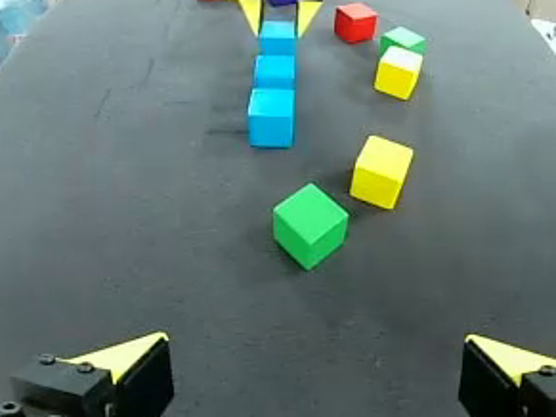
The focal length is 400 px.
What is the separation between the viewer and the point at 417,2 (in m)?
0.443

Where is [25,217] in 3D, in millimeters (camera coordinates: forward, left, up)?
(255, 186, -8)

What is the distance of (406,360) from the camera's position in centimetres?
19.8

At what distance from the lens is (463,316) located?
0.210 meters

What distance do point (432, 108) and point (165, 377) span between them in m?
0.298

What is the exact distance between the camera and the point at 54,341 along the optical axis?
203 mm

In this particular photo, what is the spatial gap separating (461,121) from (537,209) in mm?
100

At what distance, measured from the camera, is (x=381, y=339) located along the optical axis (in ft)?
0.674

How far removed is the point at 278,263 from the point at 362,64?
8.64 inches

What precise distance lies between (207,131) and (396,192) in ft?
0.490

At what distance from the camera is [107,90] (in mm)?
337

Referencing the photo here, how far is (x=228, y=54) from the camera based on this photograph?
36.4cm

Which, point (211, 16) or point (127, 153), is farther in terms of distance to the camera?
point (211, 16)

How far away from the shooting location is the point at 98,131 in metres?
0.305

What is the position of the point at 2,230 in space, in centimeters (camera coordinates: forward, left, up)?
(24.8, 20.5, -1.8)

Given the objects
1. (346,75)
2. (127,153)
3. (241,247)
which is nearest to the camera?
(241,247)

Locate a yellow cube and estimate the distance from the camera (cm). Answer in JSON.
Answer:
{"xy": [383, 173], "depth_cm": 23.6}

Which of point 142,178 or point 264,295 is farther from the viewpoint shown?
point 142,178

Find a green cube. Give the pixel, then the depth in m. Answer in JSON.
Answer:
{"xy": [310, 224], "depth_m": 0.216}
